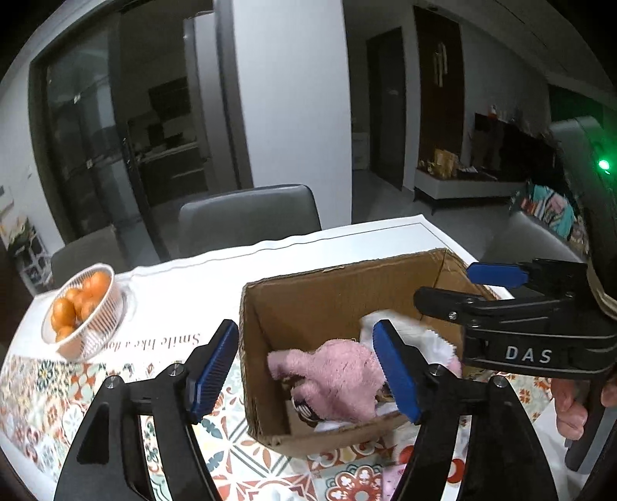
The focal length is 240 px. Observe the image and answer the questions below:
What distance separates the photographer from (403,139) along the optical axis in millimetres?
2275

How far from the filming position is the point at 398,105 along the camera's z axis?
215.2 centimetres

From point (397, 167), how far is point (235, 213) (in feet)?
8.649

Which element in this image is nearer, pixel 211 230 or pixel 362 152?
pixel 211 230

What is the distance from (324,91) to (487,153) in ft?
7.498

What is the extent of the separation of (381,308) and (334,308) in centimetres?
6.2

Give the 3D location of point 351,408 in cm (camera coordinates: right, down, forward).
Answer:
(3.9, 12.7, 17.5)

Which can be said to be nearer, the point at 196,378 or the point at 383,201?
the point at 196,378

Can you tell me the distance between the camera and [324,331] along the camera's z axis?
0.910ft

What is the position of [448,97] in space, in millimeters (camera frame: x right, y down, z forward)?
(1485, -1712, 1684)

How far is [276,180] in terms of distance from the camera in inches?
49.76

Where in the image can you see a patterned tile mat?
(49, 389)

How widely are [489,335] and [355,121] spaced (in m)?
3.744

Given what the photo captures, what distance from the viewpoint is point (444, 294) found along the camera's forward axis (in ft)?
0.401

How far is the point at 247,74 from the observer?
34.66 inches

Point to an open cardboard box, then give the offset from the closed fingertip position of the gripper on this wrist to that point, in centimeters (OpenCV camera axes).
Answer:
(309, 293), offset (0.4, -0.4, 10.3)

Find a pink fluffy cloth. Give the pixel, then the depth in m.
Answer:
(339, 381), 0.186 m

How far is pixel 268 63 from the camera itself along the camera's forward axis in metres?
0.864

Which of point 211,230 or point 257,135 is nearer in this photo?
point 211,230

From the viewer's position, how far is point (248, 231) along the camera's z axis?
1.867 ft
